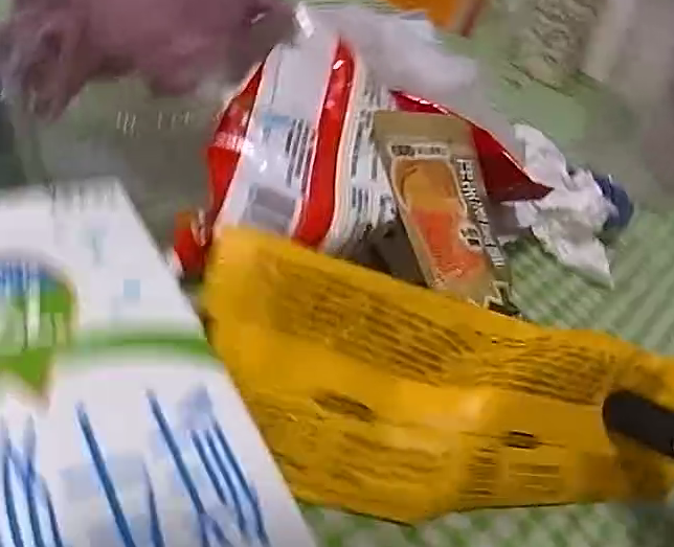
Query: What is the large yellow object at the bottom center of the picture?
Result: A plastic package or wrapper
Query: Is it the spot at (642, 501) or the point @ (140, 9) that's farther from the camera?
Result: Looks like the spot at (642, 501).
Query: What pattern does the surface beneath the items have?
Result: Green and white checks
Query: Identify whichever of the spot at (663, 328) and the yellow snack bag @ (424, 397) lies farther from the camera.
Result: Farther: the spot at (663, 328)
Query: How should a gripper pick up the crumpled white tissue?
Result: Pinch a raised fold gently
